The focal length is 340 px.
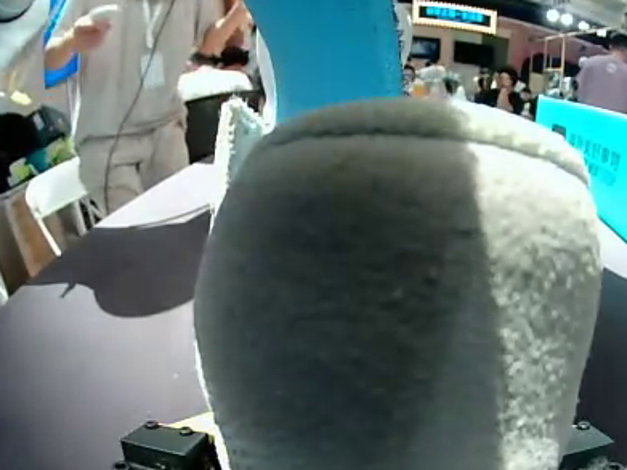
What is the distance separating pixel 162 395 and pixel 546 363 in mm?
163

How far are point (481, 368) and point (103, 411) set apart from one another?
6.96 inches

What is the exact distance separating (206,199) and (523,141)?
40.4 centimetres

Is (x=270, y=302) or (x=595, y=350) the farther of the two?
(x=595, y=350)

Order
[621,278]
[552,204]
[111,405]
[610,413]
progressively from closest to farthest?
1. [552,204]
2. [610,413]
3. [111,405]
4. [621,278]

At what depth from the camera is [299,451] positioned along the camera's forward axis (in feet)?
0.146

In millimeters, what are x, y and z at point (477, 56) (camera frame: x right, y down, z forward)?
(2667, -3265, 4864)

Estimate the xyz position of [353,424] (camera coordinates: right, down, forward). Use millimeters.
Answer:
(5, 26, 42)

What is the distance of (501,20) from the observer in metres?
4.453

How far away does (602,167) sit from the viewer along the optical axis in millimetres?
306

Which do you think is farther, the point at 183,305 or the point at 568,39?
the point at 568,39

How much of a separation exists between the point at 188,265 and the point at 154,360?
0.343 ft

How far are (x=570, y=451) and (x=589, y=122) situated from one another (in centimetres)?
46.7

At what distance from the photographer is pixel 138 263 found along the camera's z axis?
271mm

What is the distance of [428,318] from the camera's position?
41 millimetres

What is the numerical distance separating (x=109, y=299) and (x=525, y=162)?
269mm

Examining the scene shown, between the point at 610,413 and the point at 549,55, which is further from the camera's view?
the point at 549,55

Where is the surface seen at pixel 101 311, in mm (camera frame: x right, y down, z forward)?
(-159, 49, 210)

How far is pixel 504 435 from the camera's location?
3.9 centimetres

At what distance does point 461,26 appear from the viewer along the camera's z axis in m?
4.833

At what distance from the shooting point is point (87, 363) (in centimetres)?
16.3

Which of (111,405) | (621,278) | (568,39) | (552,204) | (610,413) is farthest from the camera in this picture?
(568,39)

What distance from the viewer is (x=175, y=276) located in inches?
9.67
